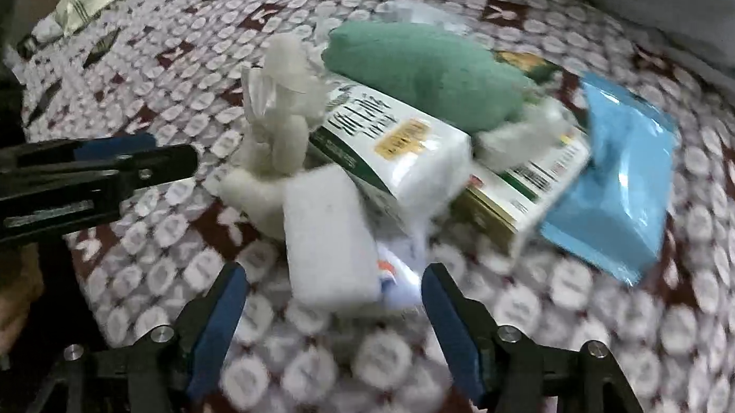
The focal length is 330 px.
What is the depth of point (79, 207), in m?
0.090
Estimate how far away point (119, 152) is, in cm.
17.5
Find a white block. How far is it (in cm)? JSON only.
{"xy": [332, 253], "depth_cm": 12.0}
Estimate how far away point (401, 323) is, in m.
0.148
